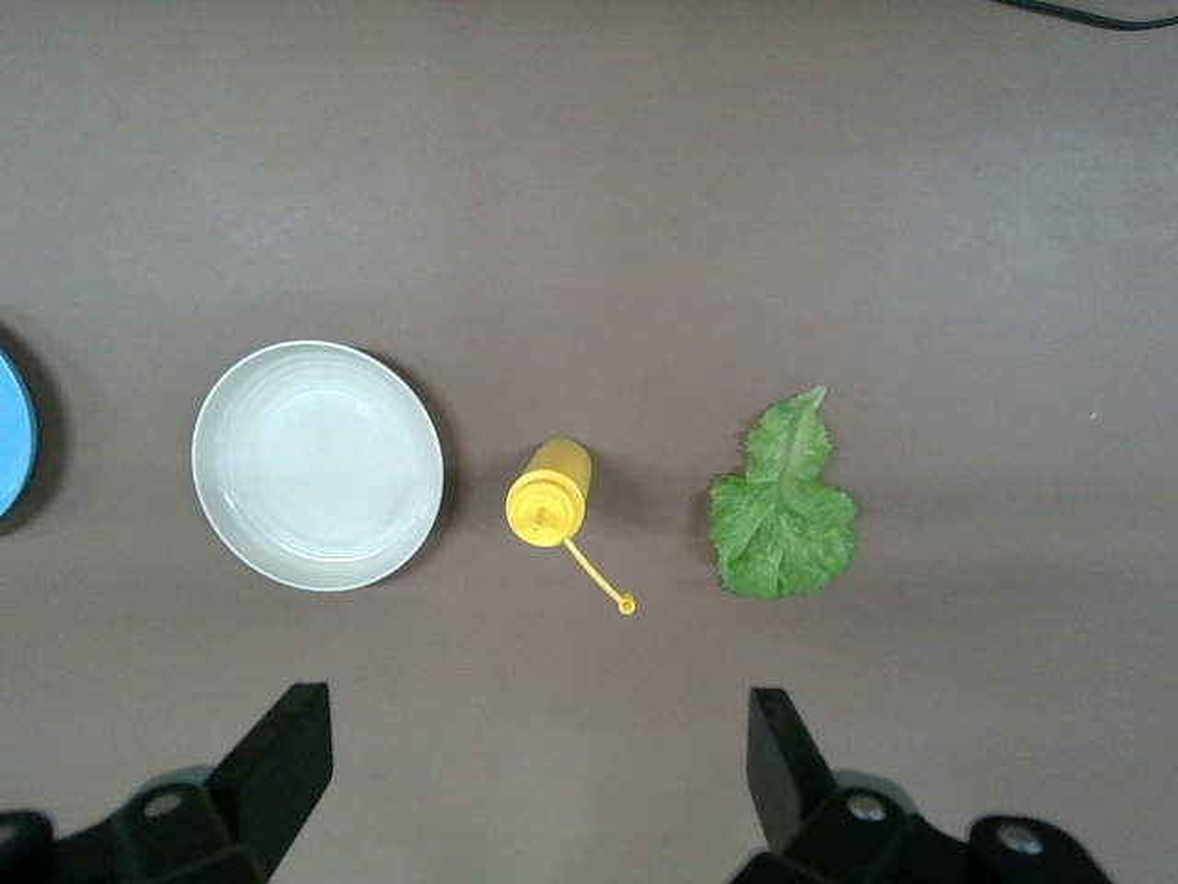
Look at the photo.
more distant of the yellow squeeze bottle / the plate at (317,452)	The plate.
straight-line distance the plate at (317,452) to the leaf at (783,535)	372 millimetres.
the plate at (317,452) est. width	196 millimetres.
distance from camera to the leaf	548 millimetres.
